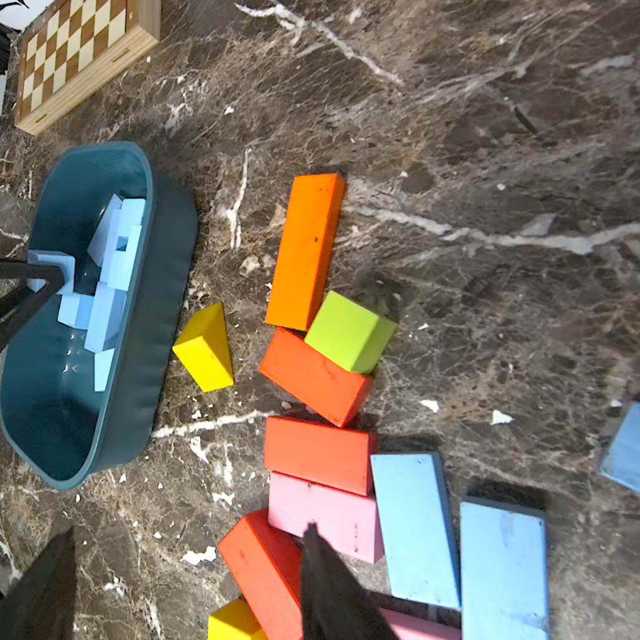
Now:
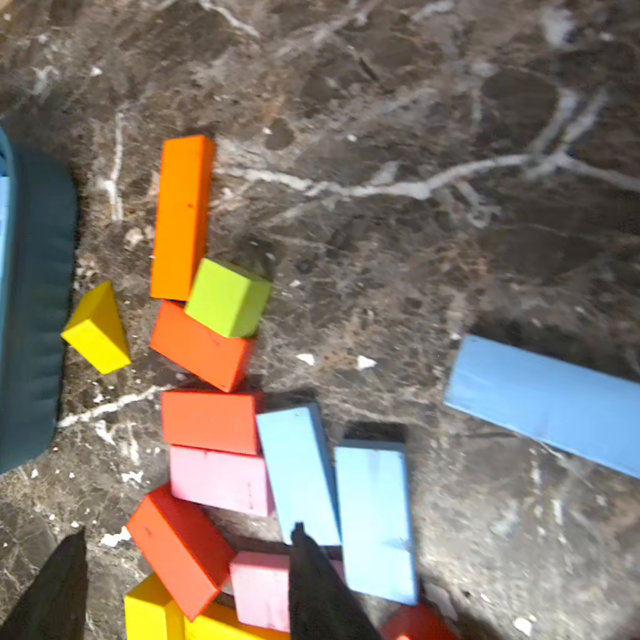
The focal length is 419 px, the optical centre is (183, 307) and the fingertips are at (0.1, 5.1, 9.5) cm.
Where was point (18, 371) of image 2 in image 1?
[127, 377]
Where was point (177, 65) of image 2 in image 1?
[313, 108]
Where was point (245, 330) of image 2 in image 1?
[365, 367]
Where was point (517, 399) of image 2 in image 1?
out of view
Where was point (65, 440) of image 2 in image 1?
[157, 451]
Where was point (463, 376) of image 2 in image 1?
[628, 447]
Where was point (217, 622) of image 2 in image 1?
out of view
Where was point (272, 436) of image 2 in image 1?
[386, 479]
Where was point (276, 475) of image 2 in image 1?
[387, 521]
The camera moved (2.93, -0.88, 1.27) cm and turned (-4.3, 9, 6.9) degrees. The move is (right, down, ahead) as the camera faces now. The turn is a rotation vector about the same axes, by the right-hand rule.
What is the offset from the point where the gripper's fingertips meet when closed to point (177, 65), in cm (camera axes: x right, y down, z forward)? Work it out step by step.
Same point in image 1: (313, 108)
Lens distortion: small
Corrected for the turn = (313, 108) rotated by (4.3, -9, -6.9) degrees = (221, 64)
Disparity in x = 221 − 177 = 44 px
Pixels from centre = 221 − 183 = 38 px
Depth = (focal length × move right − pixels from centre × move ahead) ÷ disparity = (419 × 2.93 − 38 × 1.27) ÷ 44 = (1227.67 − 48.26) ÷ 44 = 1179.41 ÷ 44 = 26.8 cm
Right of the camera ≈ -0.4 cm
Down from the camera ≈ -14.4 cm
Offset = (right, down, depth) − fingertips = (-0.4, -14.4, 26.8) − (0.1, 5.1, 9.5) = (-0.5, -19.5, 17.3) cm
Is that point where the fingertips would close? no
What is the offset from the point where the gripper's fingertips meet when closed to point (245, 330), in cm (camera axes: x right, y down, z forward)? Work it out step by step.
Same point in image 1: (365, 367)
Lens distortion: small
Corrected for the turn = (365, 367) rotated by (4.3, -9, -6.9) degrees = (294, 316)
Disparity in x = 294 − 245 = 49 px
Pixels from centre = 294 − 183 = 111 px
Depth = (focal length × move right − pixels from centre × move ahead) ÷ disparity = (419 × 2.93 − 111 × 1.27) ÷ 49 = (1227.67 − 140.97) ÷ 49 = 1086.7 ÷ 49 = 22.2 cm
Right of the camera = (x − centre x) × depth ÷ focal length = (245 − 183) × 22.2 ÷ 419 = 3.3 cm
Down from the camera = (y − centre y) × depth ÷ focal length = (330 − 307) × 22.2 ÷ 419 = 1.2 cm
Offset = (right, down, depth) − fingertips = (3.3, 1.2, 22.2) − (0.1, 5.1, 9.5) = (3.2, -3.9, 12.7) cm
Is that point where the fingertips would close? no
